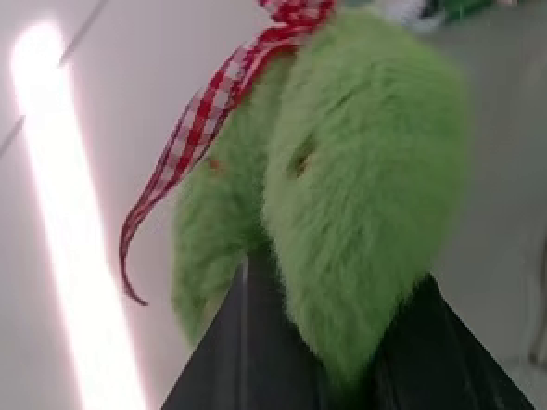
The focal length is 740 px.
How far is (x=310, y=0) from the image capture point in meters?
0.101

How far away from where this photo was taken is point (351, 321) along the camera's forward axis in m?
0.068

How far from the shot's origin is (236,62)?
109mm

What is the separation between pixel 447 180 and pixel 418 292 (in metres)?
0.011

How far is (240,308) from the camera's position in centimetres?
7.1

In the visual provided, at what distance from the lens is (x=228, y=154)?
102mm

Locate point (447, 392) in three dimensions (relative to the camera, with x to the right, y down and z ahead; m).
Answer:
(0.015, 0.017, 0.065)

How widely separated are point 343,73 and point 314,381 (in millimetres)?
32

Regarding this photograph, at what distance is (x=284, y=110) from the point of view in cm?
8.6

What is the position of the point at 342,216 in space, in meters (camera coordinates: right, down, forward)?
(0.006, 0.001, 0.069)

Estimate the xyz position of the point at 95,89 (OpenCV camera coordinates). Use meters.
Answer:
(-0.081, -0.053, 0.333)

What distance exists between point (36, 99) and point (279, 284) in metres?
0.291

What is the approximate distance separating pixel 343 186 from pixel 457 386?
21 mm

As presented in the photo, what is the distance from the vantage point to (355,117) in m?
0.073

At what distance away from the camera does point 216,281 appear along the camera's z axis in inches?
4.00

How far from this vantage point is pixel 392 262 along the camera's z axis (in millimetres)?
69
